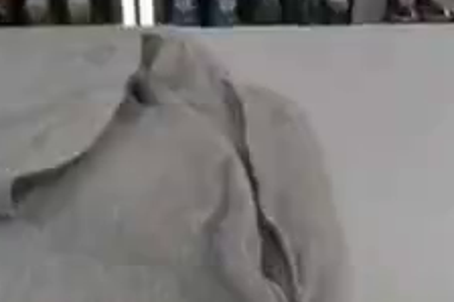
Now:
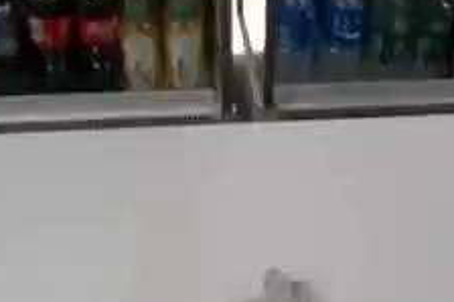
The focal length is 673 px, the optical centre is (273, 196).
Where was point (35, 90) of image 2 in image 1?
out of view
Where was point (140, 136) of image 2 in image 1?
[28, 31]
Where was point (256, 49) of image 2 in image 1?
hidden
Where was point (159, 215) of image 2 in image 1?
[38, 64]
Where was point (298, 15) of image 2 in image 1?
hidden
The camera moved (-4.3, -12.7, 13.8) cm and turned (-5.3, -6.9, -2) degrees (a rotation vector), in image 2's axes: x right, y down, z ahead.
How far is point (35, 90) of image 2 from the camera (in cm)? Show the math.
Match in image 1: out of view, so can't triangulate
Depth ≈ 108.0 cm
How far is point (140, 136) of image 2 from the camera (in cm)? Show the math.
Match in image 1: (28, 31)
Lens distortion: small
With the camera's turn undone = (28, 31) rotated by (5.3, 6.9, 2) degrees = (118, -37)
Disparity in y = -37 − 136 = -173 px
Pixels from centre = -37 − 196 = -233 px
Depth = (focal length × move down − pixels from centre × move ahead) ÷ disparity = (673 × (-12.7) − (-233) × 13.8) ÷ (-173) = (-8547.1 − (-3215.4)) ÷ (-173) = -5331.7 ÷ (-173) = 30.8 cm
